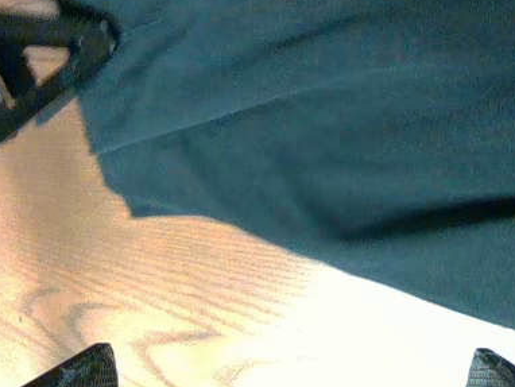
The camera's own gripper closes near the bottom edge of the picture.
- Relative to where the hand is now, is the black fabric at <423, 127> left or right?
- Right.
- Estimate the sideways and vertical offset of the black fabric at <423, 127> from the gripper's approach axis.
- 5.1 centimeters right, 3.3 centimeters up.
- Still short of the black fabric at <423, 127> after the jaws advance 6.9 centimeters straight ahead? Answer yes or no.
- Yes.
